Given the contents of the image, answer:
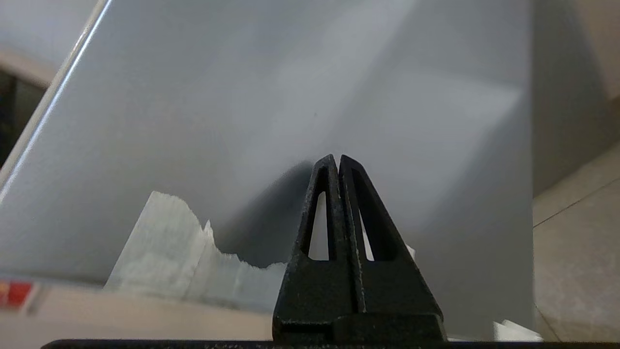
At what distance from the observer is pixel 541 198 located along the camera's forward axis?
1.025 metres

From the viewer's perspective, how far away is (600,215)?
913mm

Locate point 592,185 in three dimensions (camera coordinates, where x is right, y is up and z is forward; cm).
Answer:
(86.1, -3.4, 95.2)

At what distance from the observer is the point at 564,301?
907 mm

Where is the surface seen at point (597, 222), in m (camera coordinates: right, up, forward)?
(0.841, -0.141, 0.911)

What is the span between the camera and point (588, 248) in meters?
0.908

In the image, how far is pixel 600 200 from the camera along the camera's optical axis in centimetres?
92.4

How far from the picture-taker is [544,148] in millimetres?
827

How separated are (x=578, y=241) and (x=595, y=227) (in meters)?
0.059

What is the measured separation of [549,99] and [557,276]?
565 mm

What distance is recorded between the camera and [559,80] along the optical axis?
0.685 metres

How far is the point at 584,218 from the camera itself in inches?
36.86

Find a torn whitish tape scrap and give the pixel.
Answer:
(165,252)
